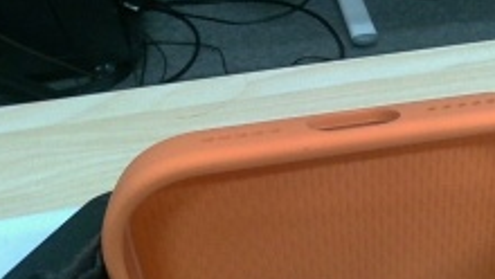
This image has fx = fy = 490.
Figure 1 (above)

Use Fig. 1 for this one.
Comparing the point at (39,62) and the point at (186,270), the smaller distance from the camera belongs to the point at (186,270).
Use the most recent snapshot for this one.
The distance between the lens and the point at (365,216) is 7.4 cm.
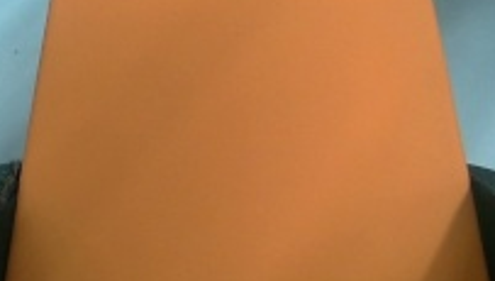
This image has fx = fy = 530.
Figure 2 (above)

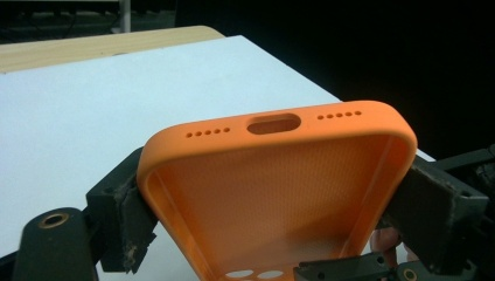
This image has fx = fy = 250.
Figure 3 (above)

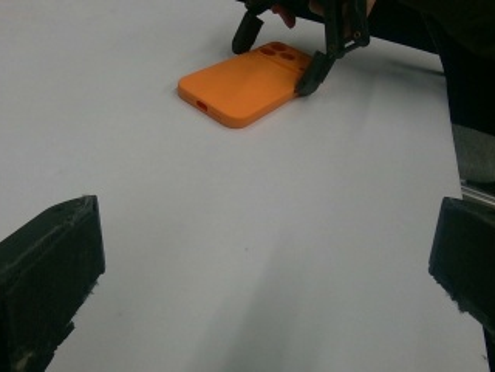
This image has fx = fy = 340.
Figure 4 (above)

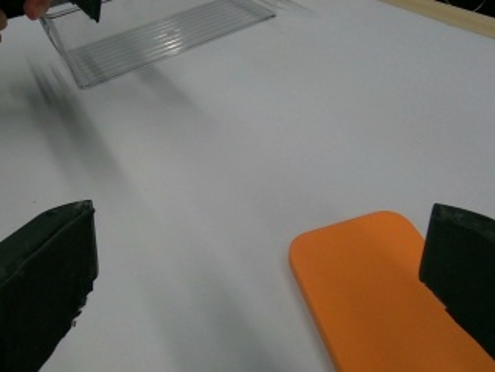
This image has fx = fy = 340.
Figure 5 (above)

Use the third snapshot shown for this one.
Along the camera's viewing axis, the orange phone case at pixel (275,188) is 8.2 cm out.
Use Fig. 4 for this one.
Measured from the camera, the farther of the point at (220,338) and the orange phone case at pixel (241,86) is the orange phone case at pixel (241,86).
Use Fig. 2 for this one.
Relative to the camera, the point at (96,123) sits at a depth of 7.7 cm.
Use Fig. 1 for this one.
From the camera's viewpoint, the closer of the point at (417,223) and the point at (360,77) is the point at (417,223).
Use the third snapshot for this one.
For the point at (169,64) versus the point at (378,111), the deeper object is the point at (169,64).
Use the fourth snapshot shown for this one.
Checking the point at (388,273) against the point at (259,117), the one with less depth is the point at (388,273).
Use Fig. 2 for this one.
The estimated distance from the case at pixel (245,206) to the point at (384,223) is 1.9 cm.
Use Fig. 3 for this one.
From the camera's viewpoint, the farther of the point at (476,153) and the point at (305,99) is the point at (305,99).
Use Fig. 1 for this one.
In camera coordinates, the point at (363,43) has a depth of 133.0 cm.
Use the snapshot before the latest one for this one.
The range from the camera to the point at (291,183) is 23.2 cm.
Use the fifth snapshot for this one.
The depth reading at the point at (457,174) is 23.7 cm.
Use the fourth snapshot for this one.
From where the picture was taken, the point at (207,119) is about 26.6 cm away.
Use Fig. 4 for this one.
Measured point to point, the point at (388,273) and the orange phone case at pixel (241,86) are 18.7 cm apart.
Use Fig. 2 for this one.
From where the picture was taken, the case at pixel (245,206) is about 7.3 cm away.
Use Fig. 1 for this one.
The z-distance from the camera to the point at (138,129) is 30.0 cm.
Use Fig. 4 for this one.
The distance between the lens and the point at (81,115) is 24.5 cm.
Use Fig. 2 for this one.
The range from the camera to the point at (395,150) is 8.0 cm.
